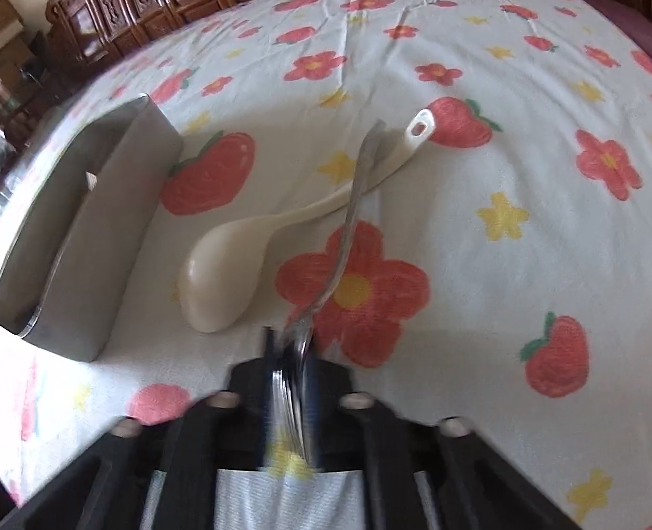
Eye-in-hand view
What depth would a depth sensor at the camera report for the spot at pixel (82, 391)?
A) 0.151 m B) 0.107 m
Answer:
A
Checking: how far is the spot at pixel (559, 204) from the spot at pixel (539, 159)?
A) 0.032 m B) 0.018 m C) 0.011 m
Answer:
A
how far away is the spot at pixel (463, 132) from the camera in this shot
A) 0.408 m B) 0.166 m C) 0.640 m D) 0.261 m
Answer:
B
